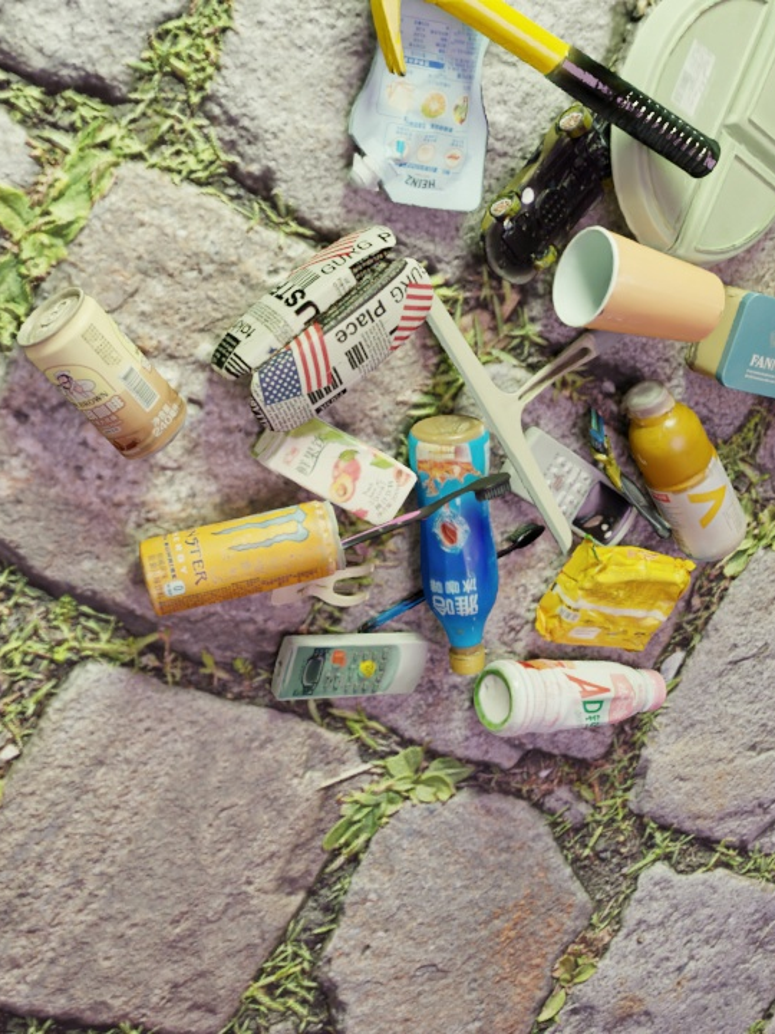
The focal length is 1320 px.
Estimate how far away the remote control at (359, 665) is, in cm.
110.6
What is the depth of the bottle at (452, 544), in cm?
108.0
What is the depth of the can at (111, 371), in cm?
89.5
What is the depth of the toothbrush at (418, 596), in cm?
113.1
